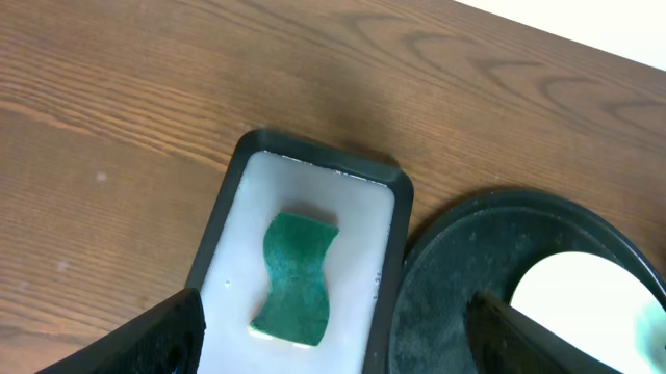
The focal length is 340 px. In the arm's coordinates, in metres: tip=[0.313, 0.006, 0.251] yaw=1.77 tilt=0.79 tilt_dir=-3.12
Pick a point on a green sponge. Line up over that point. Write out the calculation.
Green sponge: pixel (292, 318)
Going straight down, the gripper lands at: (289, 301)
Error right in the picture ≈ 0.003 m
Error up in the picture ≈ -0.015 m
Picture right, in the arm's axes = (cos(yaw), sin(yaw)) = (cos(1.77), sin(1.77)) = (-0.198, 0.980)
Picture up, in the arm's axes = (-sin(yaw), cos(yaw)) = (-0.980, -0.198)
Move = error right × picture right + error up × picture up = 0.003 × (-0.198, 0.980) + (-0.015) × (-0.980, -0.198) = (0.014, 0.006) m
New position = tip + move = (0.313, 0.006) + (0.014, 0.006) = (0.327, 0.012) m
Length of the move = √(0.014² + 0.006²) = 0.015 m
Already lined up (within 0.02 m)? 0.015 < 0.02, so yes
